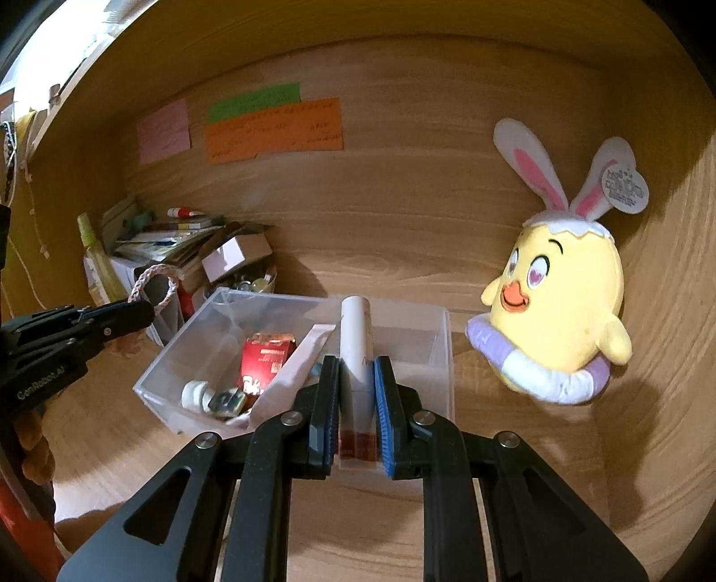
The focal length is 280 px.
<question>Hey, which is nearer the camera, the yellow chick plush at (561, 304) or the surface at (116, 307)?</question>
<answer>surface at (116, 307)</answer>
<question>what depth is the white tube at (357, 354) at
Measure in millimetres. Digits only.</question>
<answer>116</answer>
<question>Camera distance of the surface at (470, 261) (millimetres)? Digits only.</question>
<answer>321</answer>
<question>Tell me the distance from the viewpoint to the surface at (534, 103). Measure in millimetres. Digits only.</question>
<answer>191</answer>
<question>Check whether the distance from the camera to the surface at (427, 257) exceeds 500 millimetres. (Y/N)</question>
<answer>N</answer>
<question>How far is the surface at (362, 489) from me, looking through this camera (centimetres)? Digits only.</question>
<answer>18.5</answer>
